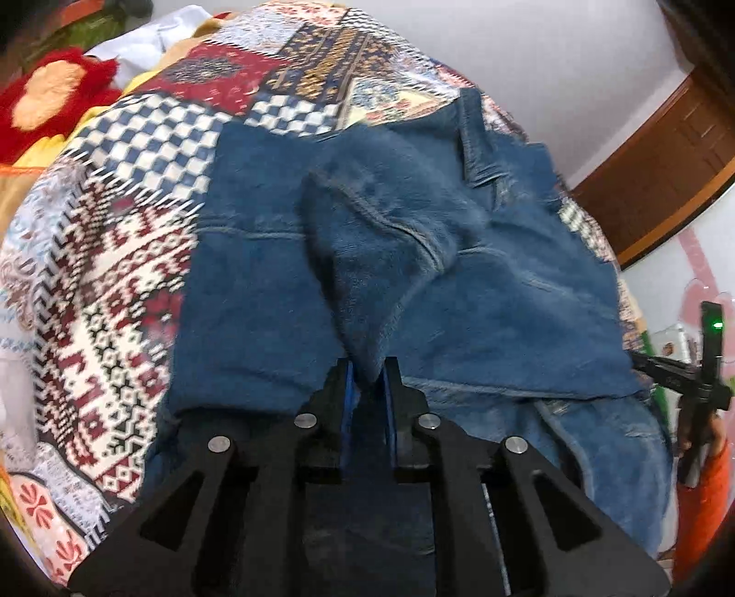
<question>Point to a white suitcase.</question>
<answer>I can't tell, because I don't see any white suitcase.</answer>
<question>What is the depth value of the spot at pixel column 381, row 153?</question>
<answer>7.2 in.</answer>
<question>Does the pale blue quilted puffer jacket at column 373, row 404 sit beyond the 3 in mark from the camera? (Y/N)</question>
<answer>I don't see the pale blue quilted puffer jacket anywhere in the frame.</answer>
